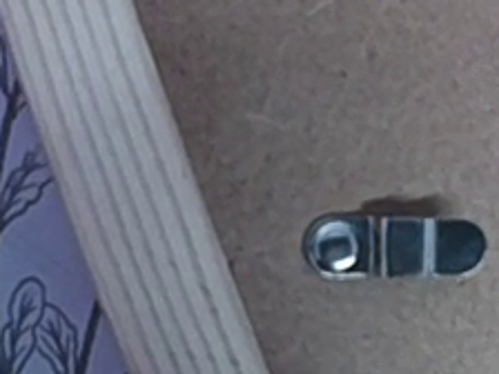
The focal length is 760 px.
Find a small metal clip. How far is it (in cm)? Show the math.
Pixel: (344, 245)
Endpoints: (304, 247), (484, 247)
Apparent size = 484 − 304 = 180 px
Physical size ≈ 2.7 cm
Distance = focal length × physical size ÷ apparent size = 760 × 2.7 ÷ 180 = 11.4 cm
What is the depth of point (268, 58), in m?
0.108
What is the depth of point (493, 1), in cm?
11.8
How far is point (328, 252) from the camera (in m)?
0.107
